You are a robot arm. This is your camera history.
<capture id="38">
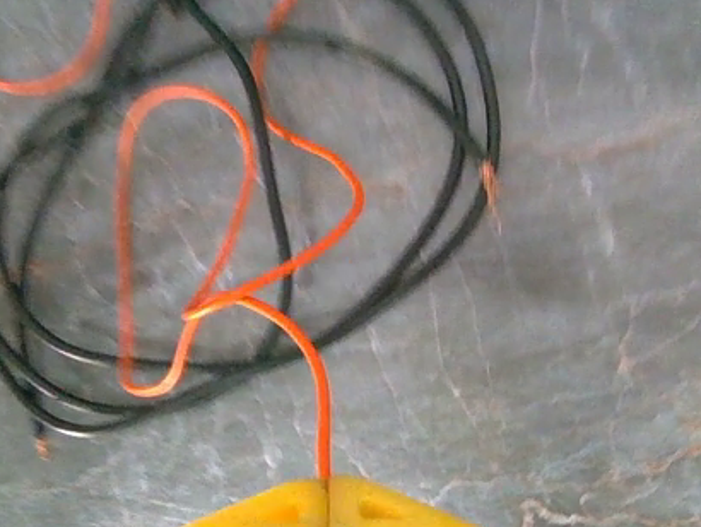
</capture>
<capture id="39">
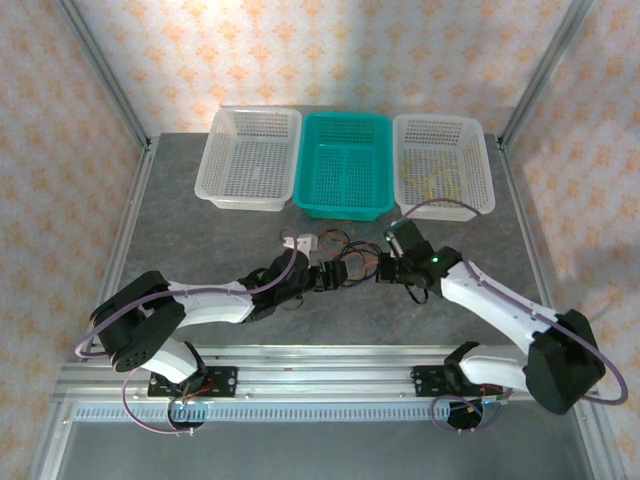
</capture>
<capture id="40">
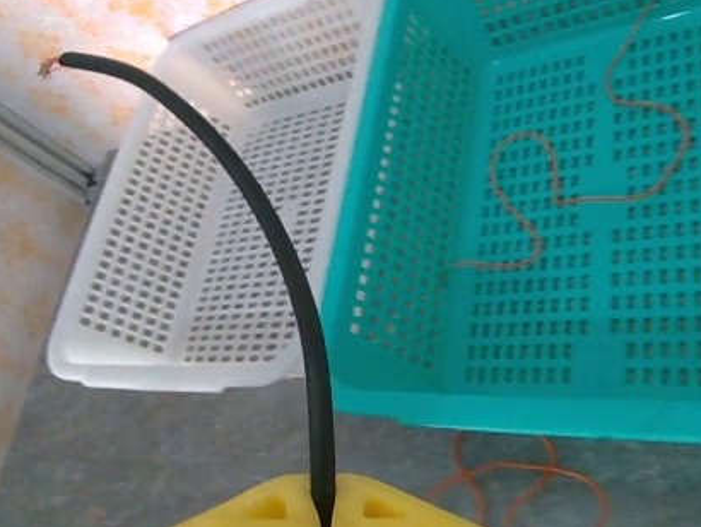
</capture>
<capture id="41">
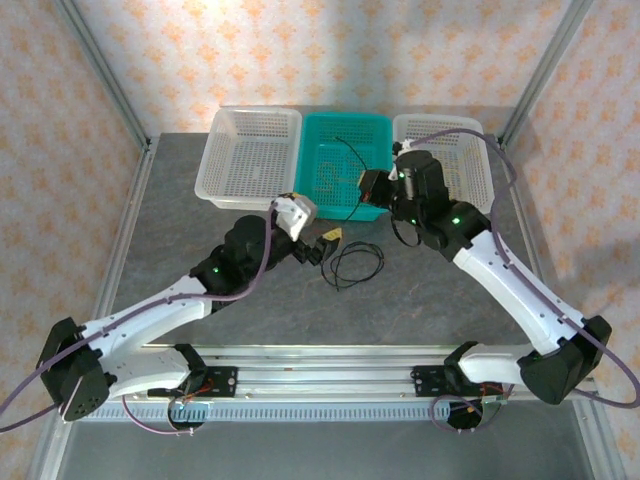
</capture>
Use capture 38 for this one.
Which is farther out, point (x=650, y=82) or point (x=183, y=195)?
point (x=183, y=195)
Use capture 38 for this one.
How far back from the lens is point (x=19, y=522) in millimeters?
202 mm
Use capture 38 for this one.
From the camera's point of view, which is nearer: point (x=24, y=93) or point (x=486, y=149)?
point (x=486, y=149)
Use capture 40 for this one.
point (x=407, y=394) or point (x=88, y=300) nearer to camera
point (x=407, y=394)
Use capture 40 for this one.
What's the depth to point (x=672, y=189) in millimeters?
416 mm
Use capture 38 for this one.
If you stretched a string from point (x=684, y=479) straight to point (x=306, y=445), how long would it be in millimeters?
93 mm
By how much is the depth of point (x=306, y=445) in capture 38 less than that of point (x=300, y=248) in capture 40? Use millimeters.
384 mm
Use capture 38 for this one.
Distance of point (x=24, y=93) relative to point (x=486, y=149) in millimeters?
140 mm
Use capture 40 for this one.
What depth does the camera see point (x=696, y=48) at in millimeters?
450 mm
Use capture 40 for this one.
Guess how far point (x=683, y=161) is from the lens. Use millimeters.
420 mm
